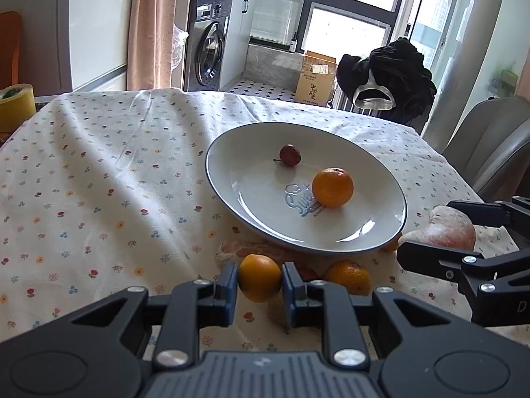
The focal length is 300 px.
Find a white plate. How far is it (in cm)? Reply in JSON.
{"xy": [270, 195], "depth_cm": 30.3}
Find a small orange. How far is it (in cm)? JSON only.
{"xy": [333, 187], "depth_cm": 29.3}
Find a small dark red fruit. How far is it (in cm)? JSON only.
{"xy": [290, 156], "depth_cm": 33.9}
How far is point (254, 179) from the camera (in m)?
0.315
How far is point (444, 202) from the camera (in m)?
0.369
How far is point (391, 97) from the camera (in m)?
1.111
